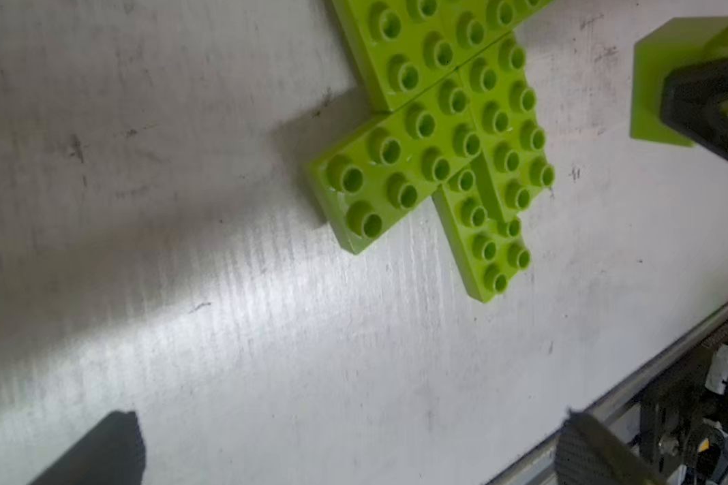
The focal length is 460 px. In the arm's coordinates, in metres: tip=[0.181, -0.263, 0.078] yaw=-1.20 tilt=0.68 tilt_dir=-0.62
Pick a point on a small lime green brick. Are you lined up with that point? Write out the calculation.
Small lime green brick: pixel (654, 80)
Spot straight below the gripper: (238, 324)
Offset right in the picture ≈ 0.121 m
Offset up in the picture ≈ 0.074 m
Picture right, in the arm's axes = (cos(yaw), sin(yaw)) = (cos(-1.20), sin(-1.20)) = (0.362, -0.932)
Picture up, in the arm's axes = (-sin(yaw), cos(yaw)) = (0.932, 0.362)
Move = offset right * picture right + offset up * picture up = 0.121 * (0.362, -0.932) + 0.074 * (0.932, 0.362) = (0.113, -0.086) m
New position = tip + move = (0.181, -0.263) + (0.113, -0.086) = (0.294, -0.349) m
Length of the move = sqrt(0.113^2 + (-0.086)^2) = 0.142 m
Lined up (within 0.02 m)? 0.142 >= 0.02, so no
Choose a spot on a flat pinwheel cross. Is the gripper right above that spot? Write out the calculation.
Flat pinwheel cross: pixel (436, 74)
Spot straight below the gripper: (238, 324)
Offset right in the picture ≈ 0.063 m
Offset up in the picture ≈ 0.076 m
Picture right, in the arm's axes = (cos(yaw), sin(yaw)) = (cos(-1.20), sin(-1.20)) = (0.362, -0.932)
Picture up, in the arm's axes = (-sin(yaw), cos(yaw)) = (0.932, 0.362)
Move = offset right * picture right + offset up * picture up = 0.063 * (0.362, -0.932) + 0.076 * (0.932, 0.362) = (0.094, -0.031) m
New position = tip + move = (0.181, -0.263) + (0.094, -0.031) = (0.275, -0.294) m
Length of the move = sqrt(0.094^2 + (-0.031)^2) = 0.099 m
Lined up (within 0.02 m)? 0.099 >= 0.02, so no
